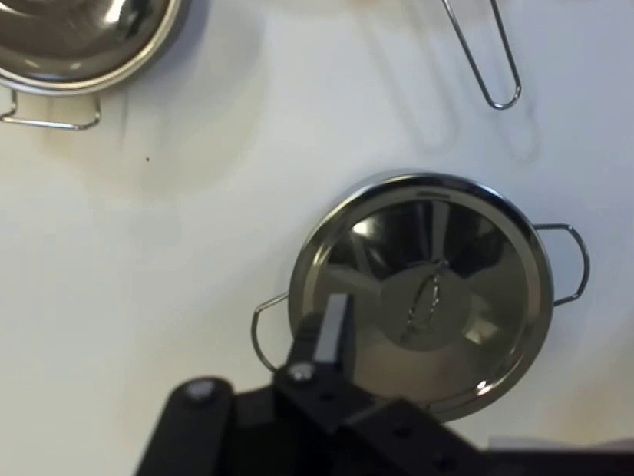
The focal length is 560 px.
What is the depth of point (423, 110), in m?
0.257
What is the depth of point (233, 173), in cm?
25.9
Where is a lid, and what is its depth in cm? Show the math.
Pixel: (384, 242)
Endpoints: (313, 233), (543, 343)
Size in pixels = √((543 - 313)² + (343 - 233)²) = 255 px
Real size ≈ 10.2 cm
Depth = focal length · real size / size in pixels = 560 · 10.2 / 255 = 22.4 cm
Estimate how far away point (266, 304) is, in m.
0.275
